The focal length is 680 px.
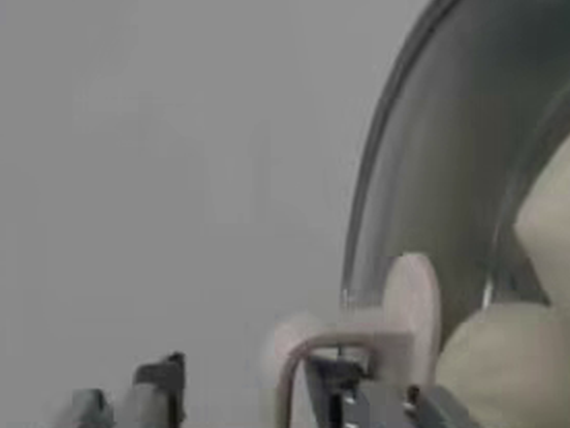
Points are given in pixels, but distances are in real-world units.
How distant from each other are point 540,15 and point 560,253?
0.087 meters

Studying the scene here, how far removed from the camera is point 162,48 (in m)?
0.477

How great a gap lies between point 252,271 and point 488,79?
27.0 cm

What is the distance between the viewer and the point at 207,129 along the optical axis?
0.489 metres

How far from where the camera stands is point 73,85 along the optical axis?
46.9 cm

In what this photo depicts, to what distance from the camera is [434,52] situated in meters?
0.266

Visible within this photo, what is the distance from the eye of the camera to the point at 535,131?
283 mm

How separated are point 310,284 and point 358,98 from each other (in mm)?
140

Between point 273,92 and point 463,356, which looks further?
point 273,92

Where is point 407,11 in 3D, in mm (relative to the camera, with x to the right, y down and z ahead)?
(86, -145, 504)

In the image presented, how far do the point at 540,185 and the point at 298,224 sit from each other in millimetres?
302

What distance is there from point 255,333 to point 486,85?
29.0 cm

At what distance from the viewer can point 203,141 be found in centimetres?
49.0

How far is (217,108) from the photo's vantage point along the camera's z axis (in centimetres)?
48.9

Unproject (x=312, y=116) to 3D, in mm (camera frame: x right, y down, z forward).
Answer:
(18, -70, 501)

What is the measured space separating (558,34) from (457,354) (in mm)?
127

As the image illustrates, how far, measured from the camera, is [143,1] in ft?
1.545

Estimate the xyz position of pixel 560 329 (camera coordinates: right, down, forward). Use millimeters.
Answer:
(100, 43, 263)

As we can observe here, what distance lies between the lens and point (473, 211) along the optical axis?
1.018 ft

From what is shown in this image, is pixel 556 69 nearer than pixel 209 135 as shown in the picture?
Yes
